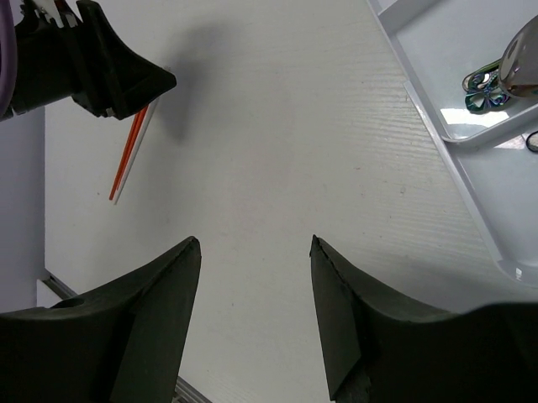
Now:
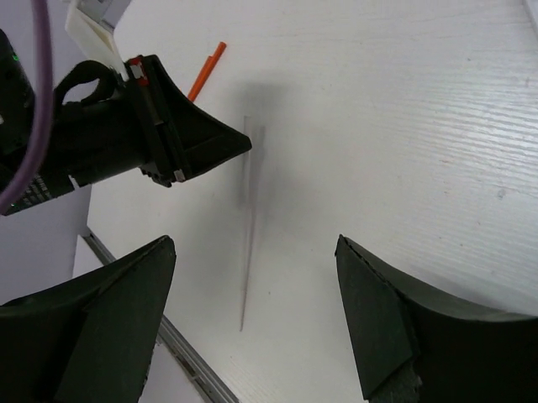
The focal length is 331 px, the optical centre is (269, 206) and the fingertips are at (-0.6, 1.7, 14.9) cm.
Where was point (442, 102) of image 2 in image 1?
[349, 119]
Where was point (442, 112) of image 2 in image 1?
[350, 127]
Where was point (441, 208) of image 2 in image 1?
[361, 208]
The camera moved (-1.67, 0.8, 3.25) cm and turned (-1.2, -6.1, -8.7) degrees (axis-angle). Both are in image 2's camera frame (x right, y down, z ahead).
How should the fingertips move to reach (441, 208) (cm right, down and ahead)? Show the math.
Same point in image 1: (361, 208)
Lens distortion: small
Corrected for the turn = (361, 208) rotated by (1.2, 6.1, 8.7) degrees = (399, 218)
Shift in x = 399 − 441 = -42 px
Pixels from centre = 399 − 269 = 130 px
Depth = (focal length × move right − pixels from centre × move ahead) / shift = (331 × (-1.67) − 130 × 3.25) / (-42) = (-552.77 − 422.5) / (-42) = -975.27 / (-42) = 23.2 cm
Right of the camera = (x − centre x) × depth / focal length = (441 − 269) × 23.2 / 331 = 12.1 cm
Down from the camera = (y − centre y) × depth / focal length = (208 − 206) × 23.2 / 331 = 0.1 cm
From the fingertips = (right, down, depth) − fingertips = (12.1, 0.1, 23.2) − (-0.6, 1.7, 14.9) = (12.7, -1.6, 8.3) cm
Between the fingers? no
